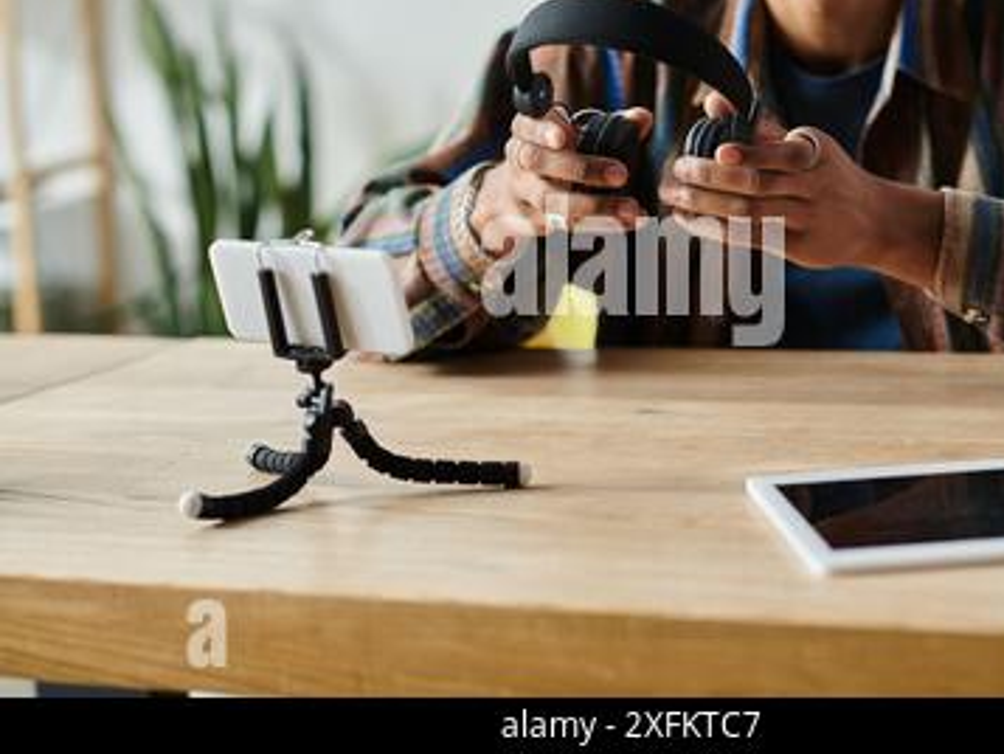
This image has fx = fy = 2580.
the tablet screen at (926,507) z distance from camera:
1.664 m.
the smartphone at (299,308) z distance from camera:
1.721 m.
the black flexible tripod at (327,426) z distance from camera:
1.759 m.
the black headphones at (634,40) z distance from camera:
1.719 m.
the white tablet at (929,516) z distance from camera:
1.643 m.
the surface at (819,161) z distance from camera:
1.910 m.
